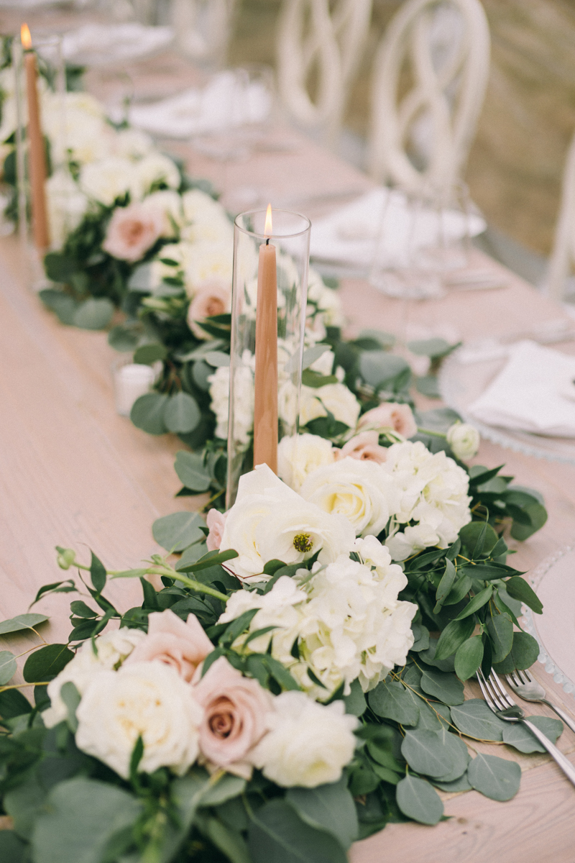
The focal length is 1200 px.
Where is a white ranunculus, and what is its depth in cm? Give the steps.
Pixel: (279, 526)
Opposite edges: (227, 518), (353, 540)
Size in the image = sqrt((353 - 227)^2 + (540 - 518)^2) = 128 px
True size ≈ 9.5 cm
Distance = focal length * true size / size in the image = 1200 * 9.5 / 128 = 89.1 cm
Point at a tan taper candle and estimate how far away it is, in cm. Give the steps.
Pixel: (267, 359)
Opposite edges: (267, 462), (269, 206)
Size in the image = sqrt((269 - 267)^2 + (462 - 206)^2) = 256 px
True size ≈ 20.5 cm
Distance = focal length * true size / size in the image = 1200 * 20.5 / 256 = 96.1 cm
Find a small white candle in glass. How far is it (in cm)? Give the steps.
Pixel: (131, 385)
Opposite edges: (118, 413), (141, 363)
Size in the image = sqrt((141 - 118)^2 + (413 - 363)^2) = 55 px
True size ≈ 5.7 cm
Distance = focal length * true size / size in the image = 1200 * 5.7 / 55 = 124.4 cm
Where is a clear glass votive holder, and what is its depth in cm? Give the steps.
Pixel: (246, 329)
Opposite edges: (231, 505), (277, 210)
Size in the image = sqrt((277 - 231)^2 + (505 - 210)^2) = 299 px
True size ≈ 24.1 cm
Distance = focal length * true size / size in the image = 1200 * 24.1 / 299 = 96.7 cm
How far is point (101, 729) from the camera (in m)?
0.79
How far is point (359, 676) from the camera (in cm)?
87.9
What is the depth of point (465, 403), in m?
1.31
